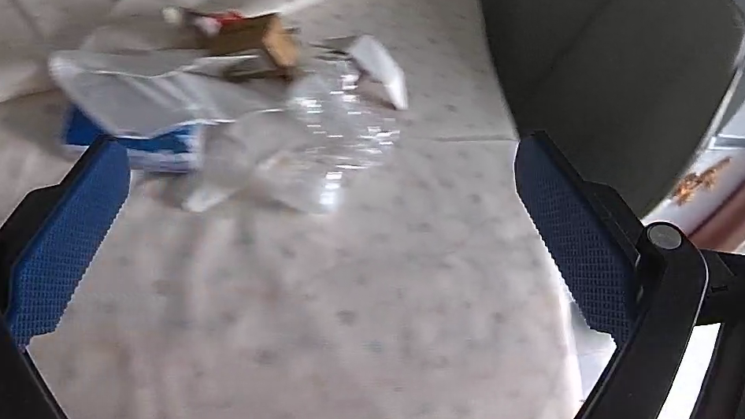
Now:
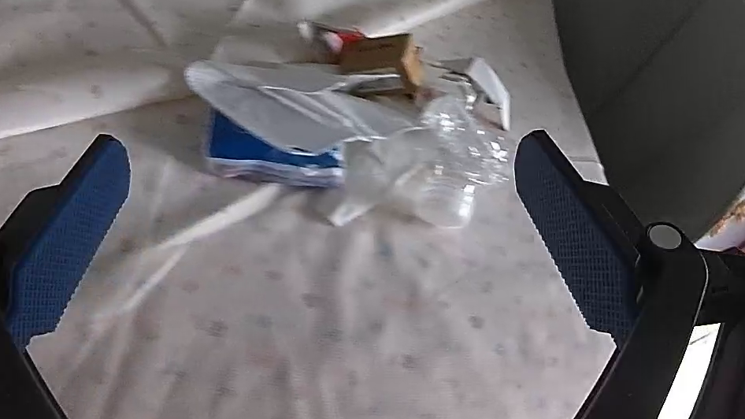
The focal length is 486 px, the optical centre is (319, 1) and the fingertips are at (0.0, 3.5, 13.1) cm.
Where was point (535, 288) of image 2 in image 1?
[423, 281]
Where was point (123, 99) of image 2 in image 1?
out of view
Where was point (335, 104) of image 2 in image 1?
[191, 88]
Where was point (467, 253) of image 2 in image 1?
[341, 242]
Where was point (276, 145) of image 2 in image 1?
[113, 130]
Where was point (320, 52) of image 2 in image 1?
[192, 37]
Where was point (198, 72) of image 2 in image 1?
[61, 62]
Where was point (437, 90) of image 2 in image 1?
[304, 70]
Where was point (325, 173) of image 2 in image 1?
[177, 158]
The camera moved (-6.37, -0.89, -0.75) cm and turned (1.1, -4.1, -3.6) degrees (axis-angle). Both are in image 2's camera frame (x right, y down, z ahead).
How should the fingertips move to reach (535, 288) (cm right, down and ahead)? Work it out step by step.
Same point in image 1: (423, 281)
Lens distortion: too large to triangulate
Estimated depth ≈ 22.6 cm
Right of the camera ≈ 12.6 cm
Down from the camera ≈ 16.7 cm
From the fingertips = (right, down, depth) - fingertips = (12.6, 16.7, 22.6) - (0.0, 3.5, 13.1) = (12.6, 13.2, 9.5) cm
If I closed now, would that point be between the fingertips? no
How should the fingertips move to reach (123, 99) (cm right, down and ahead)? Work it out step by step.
Same point in image 1: out of view, so can't triangulate
Estimated depth ≈ 24.7 cm
Right of the camera ≈ -10.8 cm
Down from the camera ≈ 5.4 cm
From the fingertips = (right, down, depth) - fingertips = (-10.8, 5.4, 24.7) - (0.0, 3.5, 13.1) = (-10.8, 1.9, 11.6) cm
If I closed now, would that point be between the fingertips? no
